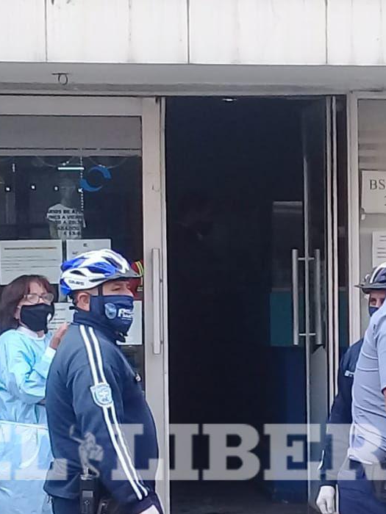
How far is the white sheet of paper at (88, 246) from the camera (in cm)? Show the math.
Endpoints: (65, 250), (110, 239)
True span ≈ 25.4 cm
Span in pixels = √((110 - 65)² + (250 - 239)²) = 46 px
Focal length ≈ 1320 px
Distance from the camera = focal length × true span / span in pixels = 1320 × 25.4 / 46 = 728.9 cm
